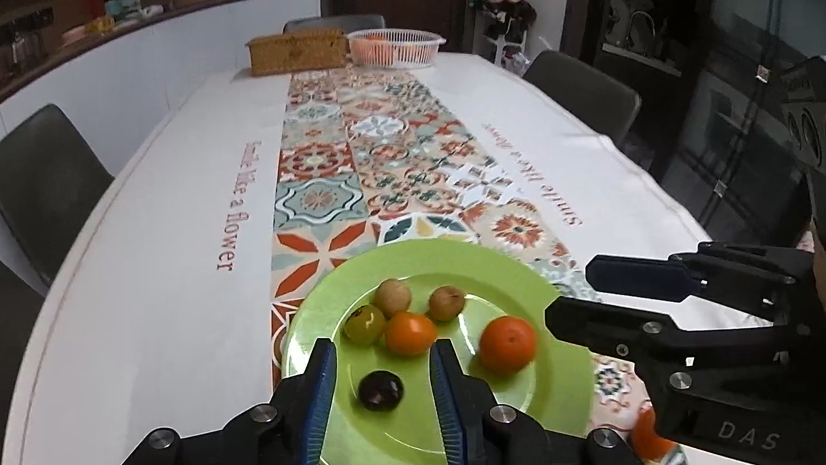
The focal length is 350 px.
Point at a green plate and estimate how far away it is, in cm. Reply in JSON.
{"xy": [388, 457], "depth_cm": 18.1}
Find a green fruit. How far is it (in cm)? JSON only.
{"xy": [366, 324], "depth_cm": 23.2}
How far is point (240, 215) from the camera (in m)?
0.36
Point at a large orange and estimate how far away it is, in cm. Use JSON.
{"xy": [508, 339], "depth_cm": 21.1}
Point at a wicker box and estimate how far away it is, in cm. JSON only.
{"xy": [306, 49], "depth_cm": 75.6}
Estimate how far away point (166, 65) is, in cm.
134.8
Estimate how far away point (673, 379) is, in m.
0.07
